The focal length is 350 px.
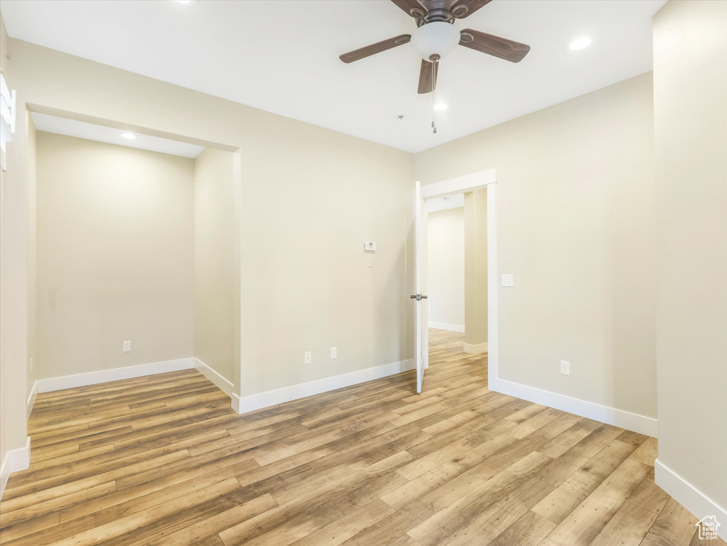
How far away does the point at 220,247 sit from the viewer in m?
3.78

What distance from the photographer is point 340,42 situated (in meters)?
2.26

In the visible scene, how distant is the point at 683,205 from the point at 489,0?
143 cm

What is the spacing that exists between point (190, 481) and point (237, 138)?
8.63ft

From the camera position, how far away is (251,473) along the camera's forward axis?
2.14 meters

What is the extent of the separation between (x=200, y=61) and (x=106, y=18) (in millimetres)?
549

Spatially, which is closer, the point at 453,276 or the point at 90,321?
the point at 90,321

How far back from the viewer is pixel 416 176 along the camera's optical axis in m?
4.48

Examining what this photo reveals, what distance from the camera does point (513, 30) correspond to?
214cm

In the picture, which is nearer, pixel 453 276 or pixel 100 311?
pixel 100 311

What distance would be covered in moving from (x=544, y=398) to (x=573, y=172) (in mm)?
2051

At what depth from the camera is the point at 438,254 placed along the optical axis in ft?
25.8

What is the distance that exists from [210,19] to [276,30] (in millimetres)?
375

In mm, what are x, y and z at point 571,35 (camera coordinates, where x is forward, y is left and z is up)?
(2180, -1308, 1493)

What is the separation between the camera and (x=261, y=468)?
7.22ft

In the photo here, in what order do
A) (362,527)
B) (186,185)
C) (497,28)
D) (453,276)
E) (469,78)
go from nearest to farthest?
(362,527) → (497,28) → (469,78) → (186,185) → (453,276)

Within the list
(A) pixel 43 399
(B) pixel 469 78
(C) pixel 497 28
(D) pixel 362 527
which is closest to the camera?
(D) pixel 362 527

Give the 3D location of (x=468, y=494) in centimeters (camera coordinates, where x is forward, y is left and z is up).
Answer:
(193, -58, -123)

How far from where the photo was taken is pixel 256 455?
2.37 m

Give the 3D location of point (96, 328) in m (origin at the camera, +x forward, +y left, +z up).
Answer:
(3.93, 3.03, -0.63)

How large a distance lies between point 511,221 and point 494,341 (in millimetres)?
1231

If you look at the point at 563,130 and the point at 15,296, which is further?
the point at 563,130

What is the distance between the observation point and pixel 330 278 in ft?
12.1
